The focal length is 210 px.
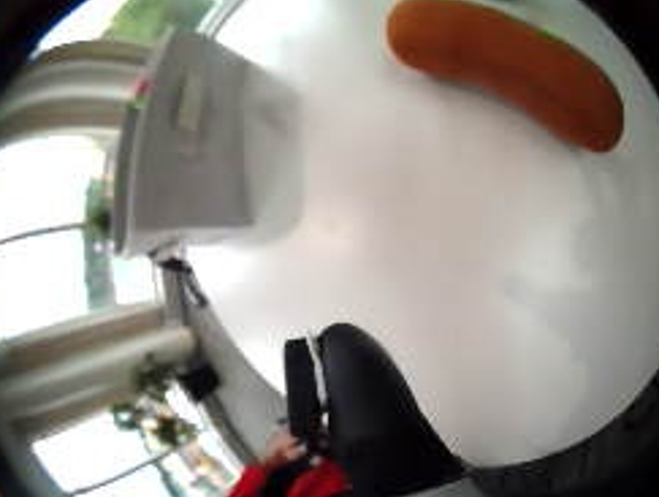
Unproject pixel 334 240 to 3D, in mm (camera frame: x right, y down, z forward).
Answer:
(6, -9, 219)

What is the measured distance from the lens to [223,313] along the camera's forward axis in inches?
13.32

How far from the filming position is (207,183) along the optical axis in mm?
214

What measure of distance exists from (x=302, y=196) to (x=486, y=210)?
0.183 metres

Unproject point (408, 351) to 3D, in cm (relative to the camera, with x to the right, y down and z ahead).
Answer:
(7.8, 10.0, 18.8)

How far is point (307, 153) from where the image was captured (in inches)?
8.87

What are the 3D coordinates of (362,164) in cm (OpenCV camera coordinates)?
(3.3, -8.2, 19.8)

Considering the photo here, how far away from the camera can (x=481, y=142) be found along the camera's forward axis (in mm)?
144

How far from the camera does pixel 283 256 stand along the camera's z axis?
0.834 ft

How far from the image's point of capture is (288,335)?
261 millimetres

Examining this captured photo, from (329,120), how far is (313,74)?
7.7 centimetres

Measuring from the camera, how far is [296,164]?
234 millimetres

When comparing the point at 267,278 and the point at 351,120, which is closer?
the point at 351,120

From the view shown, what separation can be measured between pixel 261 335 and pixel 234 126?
314mm

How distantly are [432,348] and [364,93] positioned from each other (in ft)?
0.853

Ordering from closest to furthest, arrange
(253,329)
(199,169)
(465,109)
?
(465,109) < (199,169) < (253,329)

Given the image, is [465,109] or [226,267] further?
[226,267]

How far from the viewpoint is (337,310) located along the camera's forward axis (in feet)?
0.732

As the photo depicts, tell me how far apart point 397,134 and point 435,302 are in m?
0.156

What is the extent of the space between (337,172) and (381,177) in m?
0.046

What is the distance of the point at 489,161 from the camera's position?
0.143 metres

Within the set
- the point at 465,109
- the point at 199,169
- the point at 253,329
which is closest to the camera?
the point at 465,109
